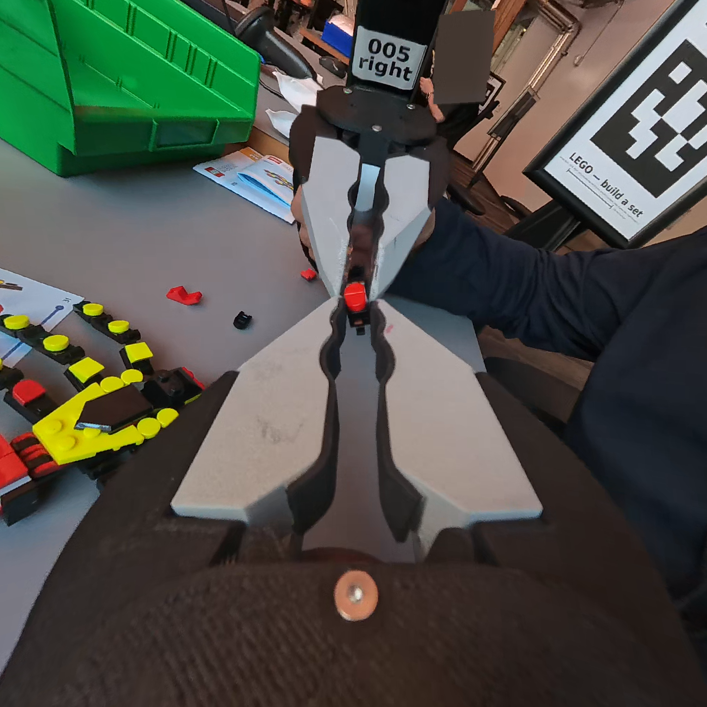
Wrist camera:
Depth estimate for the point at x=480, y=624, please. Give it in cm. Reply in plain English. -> From the lens, the point at x=480, y=624 is about 4.9 centimetres away.
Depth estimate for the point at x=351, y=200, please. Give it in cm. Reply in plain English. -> From the lens, the point at x=351, y=200 is about 18.3 centimetres away.
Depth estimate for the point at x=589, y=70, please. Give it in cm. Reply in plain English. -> From the lens, the point at x=589, y=70 is about 439.8 centimetres away.
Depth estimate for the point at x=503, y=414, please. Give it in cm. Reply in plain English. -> From the lens, the point at x=503, y=414 is about 8.3 centimetres away.
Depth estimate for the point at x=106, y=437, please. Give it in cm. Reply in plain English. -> From the lens, the point at x=106, y=437 is about 13.7 centimetres away.
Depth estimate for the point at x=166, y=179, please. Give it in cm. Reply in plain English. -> From the lens, the point at x=166, y=179 is about 31.1 centimetres away.
